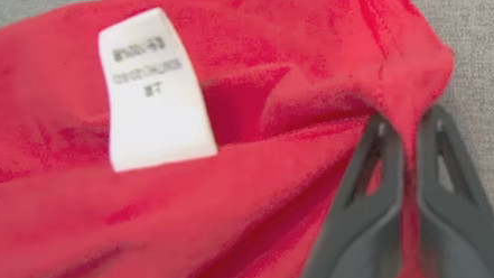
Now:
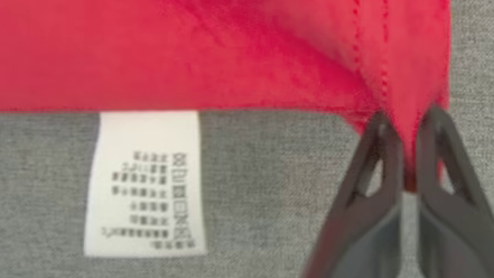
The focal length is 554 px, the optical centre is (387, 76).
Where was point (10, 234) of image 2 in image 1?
out of view
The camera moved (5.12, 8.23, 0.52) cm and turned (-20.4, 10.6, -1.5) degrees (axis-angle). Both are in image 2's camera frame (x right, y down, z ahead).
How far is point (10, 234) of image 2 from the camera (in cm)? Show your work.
Same point in image 1: out of view, so can't triangulate
Depth by eye ≈ 16.9 cm
